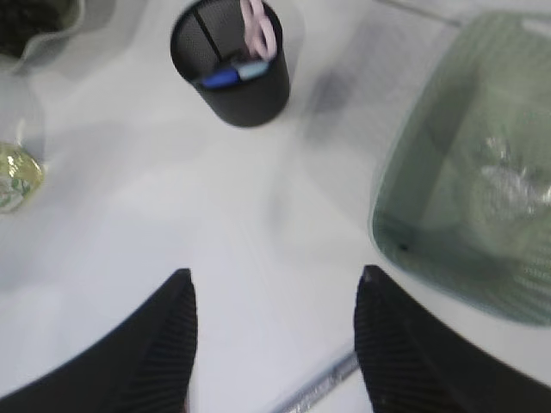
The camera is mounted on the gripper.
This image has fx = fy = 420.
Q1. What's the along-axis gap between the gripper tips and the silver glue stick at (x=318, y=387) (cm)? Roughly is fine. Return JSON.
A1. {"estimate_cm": 15}

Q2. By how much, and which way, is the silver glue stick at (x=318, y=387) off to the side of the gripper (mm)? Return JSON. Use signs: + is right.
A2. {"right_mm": 40}

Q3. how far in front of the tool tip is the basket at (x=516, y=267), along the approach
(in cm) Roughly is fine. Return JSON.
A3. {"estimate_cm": 19}

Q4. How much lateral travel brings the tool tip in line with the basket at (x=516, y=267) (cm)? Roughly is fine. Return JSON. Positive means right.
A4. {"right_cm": 20}

